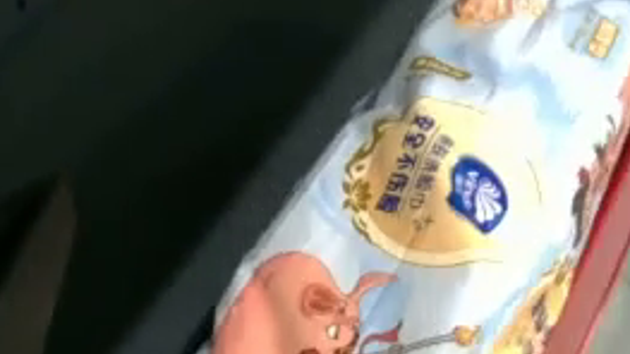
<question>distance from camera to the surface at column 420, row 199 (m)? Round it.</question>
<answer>0.22</answer>
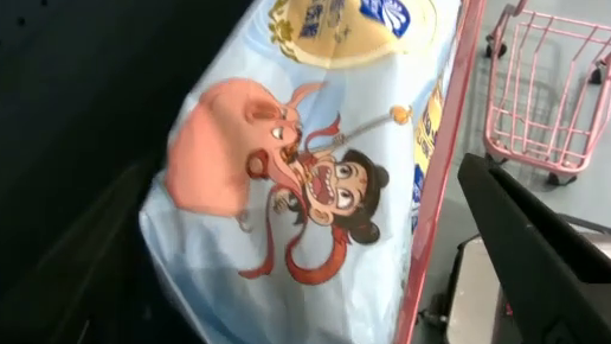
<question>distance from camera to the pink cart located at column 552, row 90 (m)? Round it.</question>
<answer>1.45</answer>
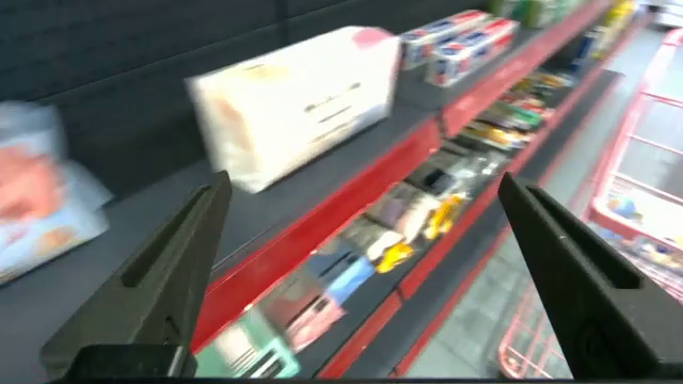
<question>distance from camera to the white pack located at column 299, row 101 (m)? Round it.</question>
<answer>0.31</answer>
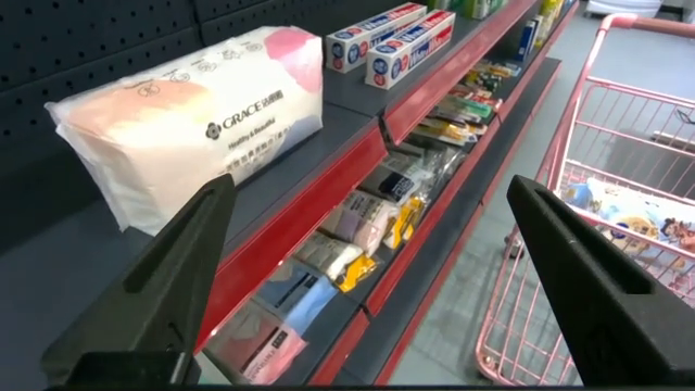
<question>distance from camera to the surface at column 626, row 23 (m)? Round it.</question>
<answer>0.83</answer>
